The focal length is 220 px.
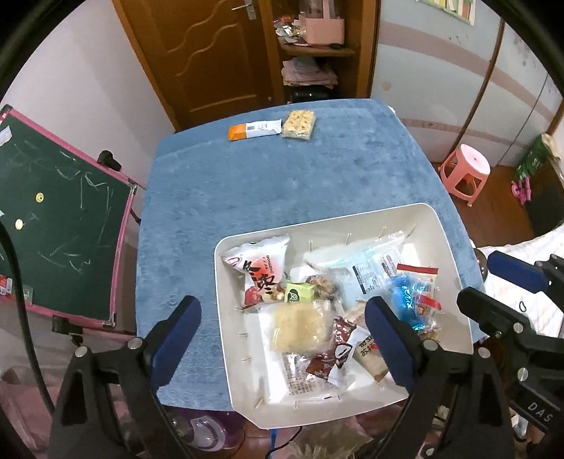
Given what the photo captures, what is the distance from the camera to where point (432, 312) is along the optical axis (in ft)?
0.74

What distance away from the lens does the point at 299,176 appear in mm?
406

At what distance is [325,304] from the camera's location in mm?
260

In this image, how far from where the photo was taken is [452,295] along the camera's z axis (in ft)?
0.74

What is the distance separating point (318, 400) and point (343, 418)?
0.08m

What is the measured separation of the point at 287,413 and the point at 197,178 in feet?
1.51

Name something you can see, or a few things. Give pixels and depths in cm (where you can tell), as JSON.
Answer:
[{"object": "blue-covered table", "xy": [282, 184], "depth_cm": 40.3}, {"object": "pink stool", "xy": [465, 170]}, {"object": "red-and-white pack", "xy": [261, 268], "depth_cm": 27.4}, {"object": "orange-and-white bar", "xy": [255, 129], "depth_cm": 45.0}, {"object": "white bin", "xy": [433, 242], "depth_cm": 26.7}]

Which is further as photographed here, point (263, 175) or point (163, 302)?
point (263, 175)

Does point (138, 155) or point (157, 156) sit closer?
point (157, 156)

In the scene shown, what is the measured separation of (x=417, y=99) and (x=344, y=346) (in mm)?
1169

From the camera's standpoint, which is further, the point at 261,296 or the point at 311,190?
the point at 311,190

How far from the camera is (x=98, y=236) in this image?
0.49 m

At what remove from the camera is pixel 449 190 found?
1.04 metres

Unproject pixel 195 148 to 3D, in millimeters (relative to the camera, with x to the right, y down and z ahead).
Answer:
(-211, -227, 479)

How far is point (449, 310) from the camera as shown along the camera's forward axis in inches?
9.05

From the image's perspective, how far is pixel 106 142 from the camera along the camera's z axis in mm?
762

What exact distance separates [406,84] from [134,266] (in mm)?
1683

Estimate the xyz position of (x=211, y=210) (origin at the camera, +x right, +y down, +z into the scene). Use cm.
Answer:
(-13.2, -5.5, 39.7)
